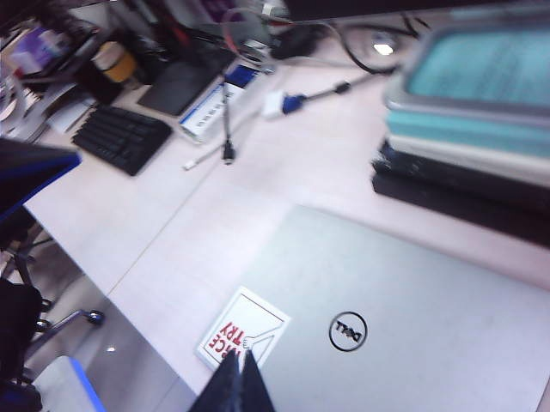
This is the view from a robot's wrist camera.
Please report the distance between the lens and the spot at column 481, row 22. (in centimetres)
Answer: Close to 44.4 centimetres.
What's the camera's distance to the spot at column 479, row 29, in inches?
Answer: Somewhere near 17.3 inches.
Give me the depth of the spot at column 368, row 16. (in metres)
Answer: I'd say 0.404 metres.
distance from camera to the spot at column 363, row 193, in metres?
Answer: 0.513 metres or so.
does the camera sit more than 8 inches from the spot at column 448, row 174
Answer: yes
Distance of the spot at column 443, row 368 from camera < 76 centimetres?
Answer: yes
